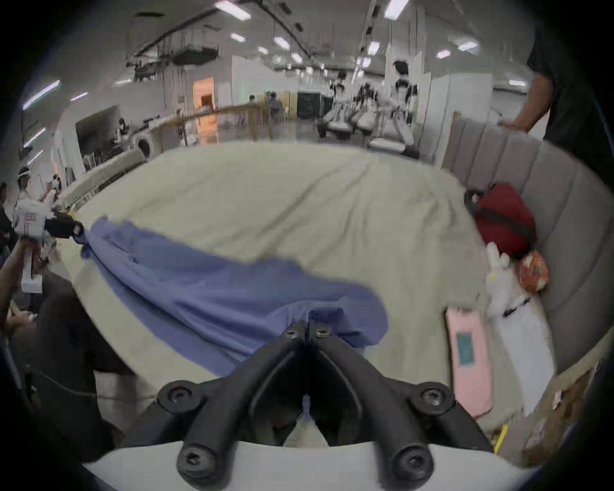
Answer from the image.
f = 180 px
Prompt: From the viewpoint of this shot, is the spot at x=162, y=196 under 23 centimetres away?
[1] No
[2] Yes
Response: [1]

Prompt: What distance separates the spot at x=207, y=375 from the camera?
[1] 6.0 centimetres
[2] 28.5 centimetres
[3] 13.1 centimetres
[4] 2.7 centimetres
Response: [3]

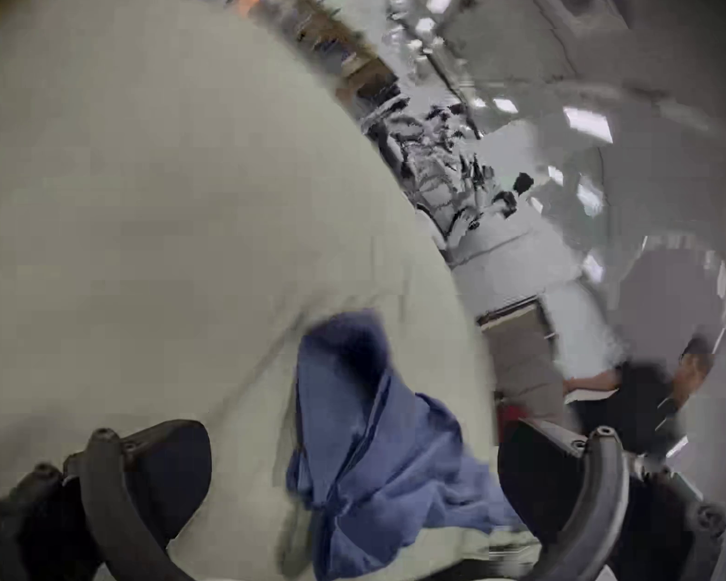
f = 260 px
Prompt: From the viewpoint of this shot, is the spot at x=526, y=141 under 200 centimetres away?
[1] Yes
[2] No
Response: [2]

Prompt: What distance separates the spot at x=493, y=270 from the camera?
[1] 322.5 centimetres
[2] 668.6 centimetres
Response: [1]

